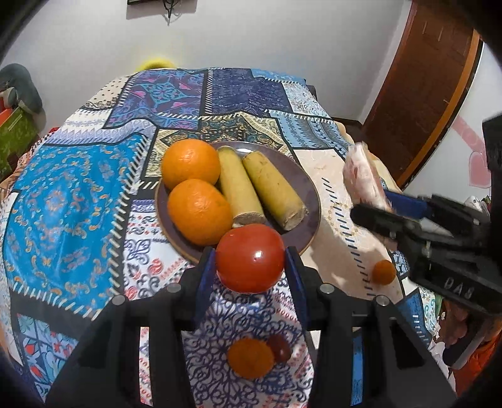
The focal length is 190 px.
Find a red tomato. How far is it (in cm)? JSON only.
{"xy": [250, 252], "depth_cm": 10.9}
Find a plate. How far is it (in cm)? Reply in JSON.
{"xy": [300, 237], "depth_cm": 20.1}
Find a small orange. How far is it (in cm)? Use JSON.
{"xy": [189, 158], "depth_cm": 17.8}
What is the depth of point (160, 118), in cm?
30.6
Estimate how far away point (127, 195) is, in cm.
19.5
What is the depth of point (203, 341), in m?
0.129
